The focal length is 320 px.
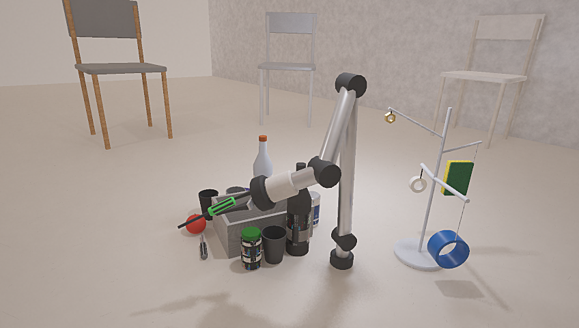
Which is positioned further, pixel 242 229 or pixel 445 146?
pixel 445 146

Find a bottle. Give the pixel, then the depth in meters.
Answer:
(298,221), 0.957 meters

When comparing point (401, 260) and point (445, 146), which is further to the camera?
point (445, 146)

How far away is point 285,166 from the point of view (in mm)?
1721

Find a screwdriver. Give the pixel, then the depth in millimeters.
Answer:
(203, 249), 995 millimeters

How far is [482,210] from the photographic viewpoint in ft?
4.36

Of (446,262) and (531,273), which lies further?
(531,273)

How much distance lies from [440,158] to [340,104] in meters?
0.38

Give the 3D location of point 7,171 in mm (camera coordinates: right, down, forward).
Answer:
(-1377, 35, 1548)

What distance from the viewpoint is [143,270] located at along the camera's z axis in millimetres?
925

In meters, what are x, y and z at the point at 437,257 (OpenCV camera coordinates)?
(0.394, 0.248, 0.844)

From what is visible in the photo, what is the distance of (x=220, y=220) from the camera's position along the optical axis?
102.2 centimetres

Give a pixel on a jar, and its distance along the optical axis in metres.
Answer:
[250, 248], 0.903 metres

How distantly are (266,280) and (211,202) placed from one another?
0.39m

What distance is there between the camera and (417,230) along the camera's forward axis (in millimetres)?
1168

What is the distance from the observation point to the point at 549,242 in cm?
112.4

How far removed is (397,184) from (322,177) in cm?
99.9

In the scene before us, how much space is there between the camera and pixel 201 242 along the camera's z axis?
1029 mm

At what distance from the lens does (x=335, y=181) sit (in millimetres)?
680

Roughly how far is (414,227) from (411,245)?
152mm
